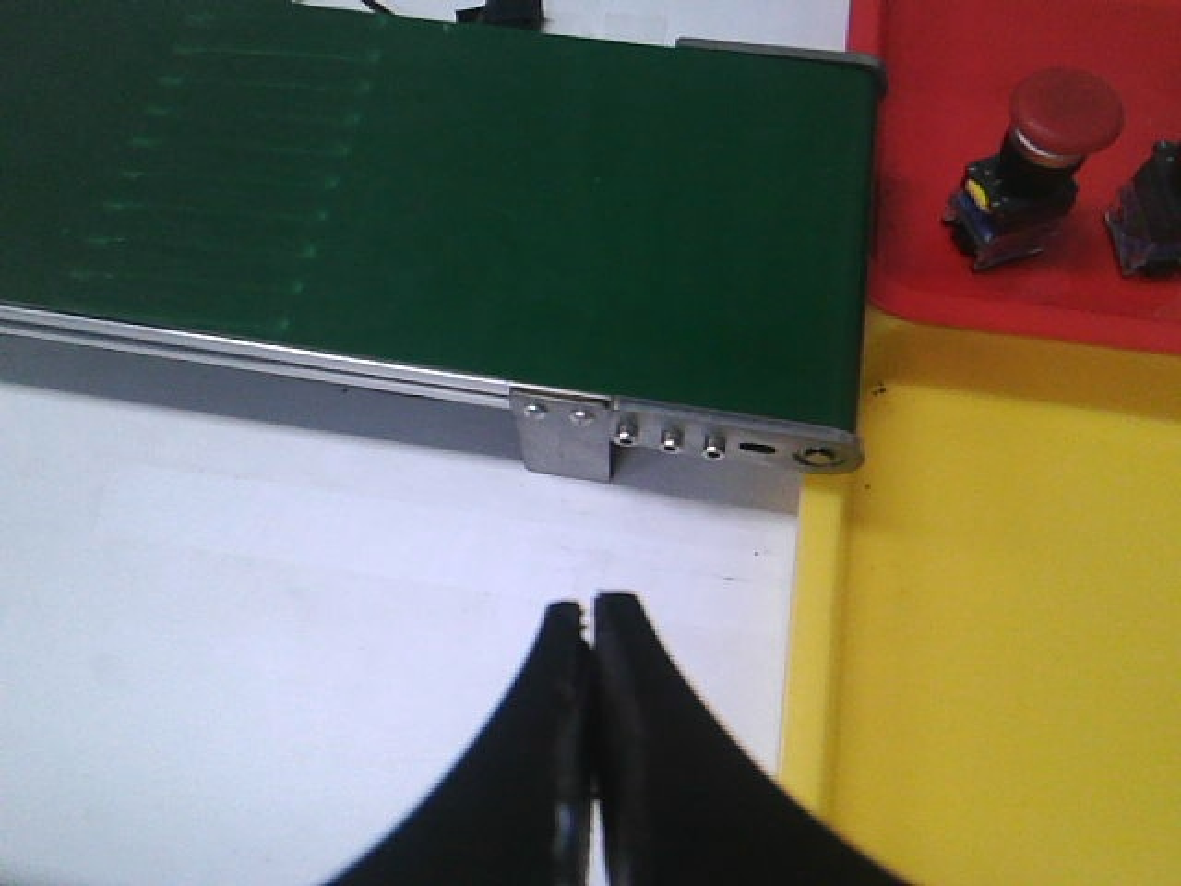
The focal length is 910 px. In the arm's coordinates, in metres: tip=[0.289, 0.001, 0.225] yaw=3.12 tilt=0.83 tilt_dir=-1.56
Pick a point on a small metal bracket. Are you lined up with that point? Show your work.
Small metal bracket: at (563, 429)
Spot straight below the gripper: (632, 804)
Error right in the picture: about -0.017 m
Error up in the picture: about 0.112 m
Picture right, in the arm's axes = (cos(yaw), sin(yaw)) = (cos(3.12), sin(3.12)) = (-1.000, 0.022)
Picture up, in the arm's axes = (-sin(yaw), cos(yaw)) = (-0.022, -1.000)
Move = error right * picture right + error up * picture up = -0.017 * (-1.000, 0.022) + 0.112 * (-0.022, -1.000) = (0.015, -0.112) m
Goal = tip + move = (0.289, 0.001) + (0.015, -0.112) = (0.304, -0.111) m
Distance to move = sqrt(0.015^2 + (-0.112)^2) = 0.113 m
Lined up (within 0.02 m)? 0.113 >= 0.02, so no
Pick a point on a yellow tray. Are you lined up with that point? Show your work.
Yellow tray: at (982, 730)
Spot straight below the gripper: (632, 804)
Error right in the picture: about 0.117 m
Error up in the picture: about 0.021 m
Picture right, in the arm's axes = (cos(yaw), sin(yaw)) = (cos(3.12), sin(3.12)) = (-1.000, 0.022)
Picture up, in the arm's axes = (-sin(yaw), cos(yaw)) = (-0.022, -1.000)
Move = error right * picture right + error up * picture up = 0.117 * (-1.000, 0.022) + 0.021 * (-0.022, -1.000) = (-0.117, -0.018) m
Goal = tip + move = (0.289, 0.001) + (-0.117, -0.018) = (0.172, -0.017) m
Distance to move = sqrt((-0.117)^2 + (-0.018)^2) = 0.118 m
Lined up (within 0.02 m)? 0.118 >= 0.02, so no
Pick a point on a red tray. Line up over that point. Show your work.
Red tray: at (956, 56)
Spot straight below the gripper: (632, 804)
Error right in the picture: about 0.164 m
Error up in the picture: about 0.318 m
Picture right, in the arm's axes = (cos(yaw), sin(yaw)) = (cos(3.12), sin(3.12)) = (-1.000, 0.022)
Picture up, in the arm's axes = (-sin(yaw), cos(yaw)) = (-0.022, -1.000)
Move = error right * picture right + error up * picture up = 0.164 * (-1.000, 0.022) + 0.318 * (-0.022, -1.000) = (-0.171, -0.314) m
Goal = tip + move = (0.289, 0.001) + (-0.171, -0.314) = (0.118, -0.313) m
Distance to move = sqrt((-0.171)^2 + (-0.314)^2) = 0.358 m
Lined up to begin with (within 0.02 m)? 0.358 >= 0.02, so no
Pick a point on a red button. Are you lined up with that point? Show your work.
Red button: at (1067, 111)
Spot straight below the gripper: (632, 804)
Error right in the picture: about 0.158 m
Error up in the picture: about 0.208 m
Picture right, in the arm's axes = (cos(yaw), sin(yaw)) = (cos(3.12), sin(3.12)) = (-1.000, 0.022)
Picture up, in the arm's axes = (-sin(yaw), cos(yaw)) = (-0.022, -1.000)
Move = error right * picture right + error up * picture up = 0.158 * (-1.000, 0.022) + 0.208 * (-0.022, -1.000) = (-0.163, -0.205) m
Goal = tip + move = (0.289, 0.001) + (-0.163, -0.205) = (0.126, -0.204) m
Distance to move = sqrt((-0.163)^2 + (-0.205)^2) = 0.262 m
Lined up (within 0.02 m)? 0.262 >= 0.02, so no
